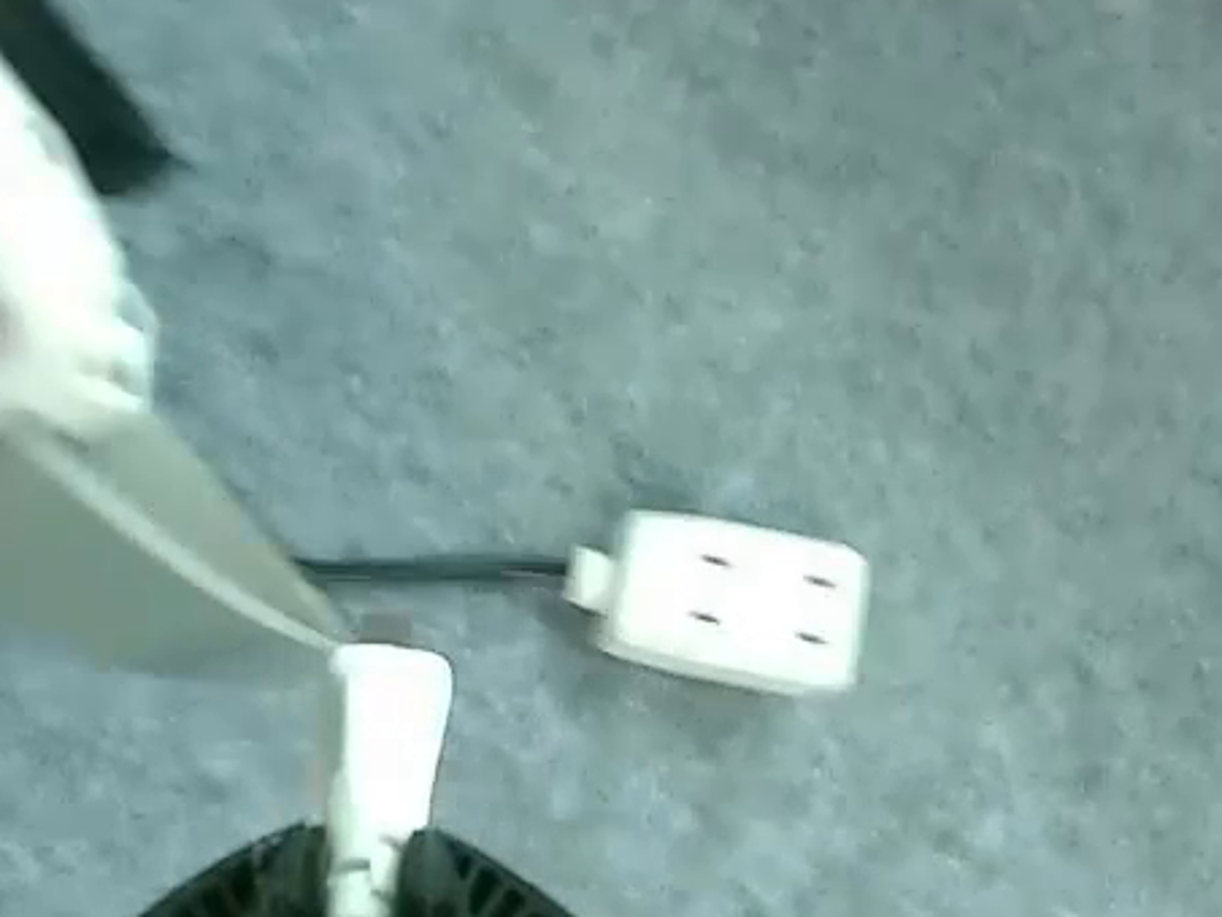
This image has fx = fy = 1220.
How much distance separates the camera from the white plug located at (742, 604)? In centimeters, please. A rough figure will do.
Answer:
It's roughly 24cm from the lens.
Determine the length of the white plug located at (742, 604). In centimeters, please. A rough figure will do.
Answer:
I'd say 6cm.
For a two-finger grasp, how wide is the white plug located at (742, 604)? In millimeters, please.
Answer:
About 32mm.
